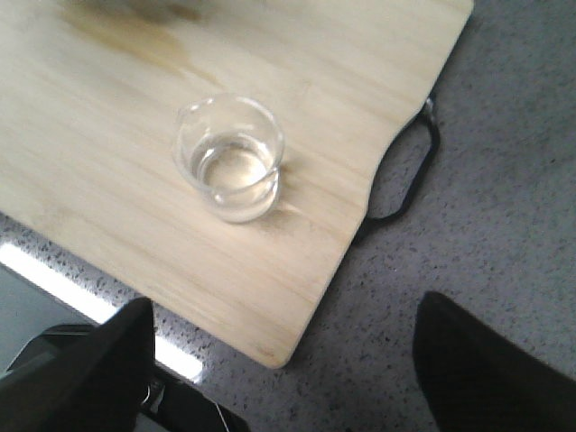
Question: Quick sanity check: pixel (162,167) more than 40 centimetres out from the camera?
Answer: No.

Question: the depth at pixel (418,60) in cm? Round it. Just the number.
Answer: 28

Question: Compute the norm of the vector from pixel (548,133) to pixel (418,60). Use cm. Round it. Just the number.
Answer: 10

